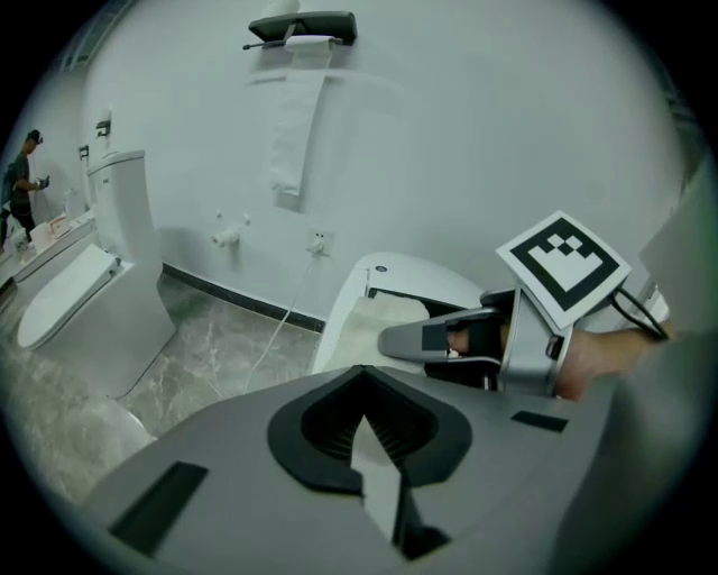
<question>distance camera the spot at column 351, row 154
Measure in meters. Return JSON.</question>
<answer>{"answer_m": 0.380}</answer>
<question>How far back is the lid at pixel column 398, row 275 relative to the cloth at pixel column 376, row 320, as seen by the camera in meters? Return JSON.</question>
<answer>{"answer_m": 0.131}</answer>
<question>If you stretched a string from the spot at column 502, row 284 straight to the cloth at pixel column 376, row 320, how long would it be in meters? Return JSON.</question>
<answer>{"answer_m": 0.615}</answer>
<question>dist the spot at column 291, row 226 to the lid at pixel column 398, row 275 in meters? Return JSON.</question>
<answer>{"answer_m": 0.403}</answer>
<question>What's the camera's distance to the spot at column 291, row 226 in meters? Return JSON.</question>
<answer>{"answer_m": 0.513}</answer>
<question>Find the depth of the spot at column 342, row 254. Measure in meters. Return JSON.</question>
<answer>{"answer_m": 0.546}</answer>
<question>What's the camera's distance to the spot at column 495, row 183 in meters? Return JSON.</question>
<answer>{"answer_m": 0.357}</answer>
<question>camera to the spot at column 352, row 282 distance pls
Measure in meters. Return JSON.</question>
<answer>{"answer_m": 0.278}</answer>
